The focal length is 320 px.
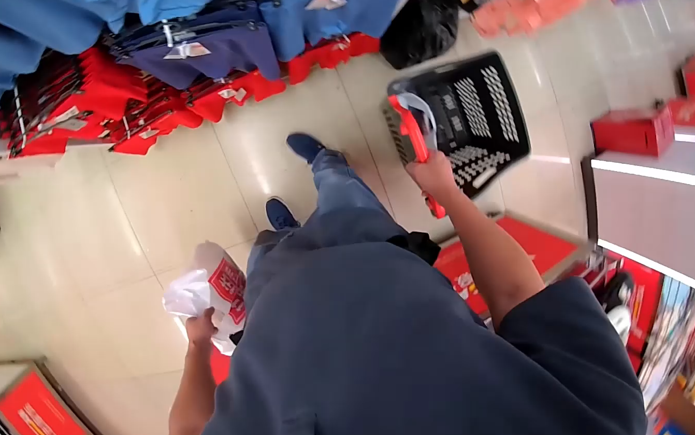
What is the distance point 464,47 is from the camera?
129.9 centimetres

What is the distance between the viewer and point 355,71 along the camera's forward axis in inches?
50.19

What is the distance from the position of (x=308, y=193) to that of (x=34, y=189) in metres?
1.574

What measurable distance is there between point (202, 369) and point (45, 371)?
7.043 feet

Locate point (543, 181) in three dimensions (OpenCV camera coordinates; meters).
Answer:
(1.235, -0.177, 1.708)

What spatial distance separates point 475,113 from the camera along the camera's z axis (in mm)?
1202

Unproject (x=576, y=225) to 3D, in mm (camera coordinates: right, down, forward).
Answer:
(1558, 110, 1744)

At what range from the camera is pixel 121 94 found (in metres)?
0.544

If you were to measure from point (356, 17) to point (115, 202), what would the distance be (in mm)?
1393

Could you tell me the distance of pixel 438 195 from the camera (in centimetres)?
52.5

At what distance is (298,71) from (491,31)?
26.45 inches

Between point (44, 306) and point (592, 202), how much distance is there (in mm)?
3551

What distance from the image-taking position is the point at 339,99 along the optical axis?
1319 mm

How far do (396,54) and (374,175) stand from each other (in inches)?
21.35

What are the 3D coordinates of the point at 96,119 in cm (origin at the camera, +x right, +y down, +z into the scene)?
(-62.0, -22.9, 58.3)

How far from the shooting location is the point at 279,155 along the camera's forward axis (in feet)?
4.348

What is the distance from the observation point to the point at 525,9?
2.196 feet

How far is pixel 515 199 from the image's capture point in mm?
1831
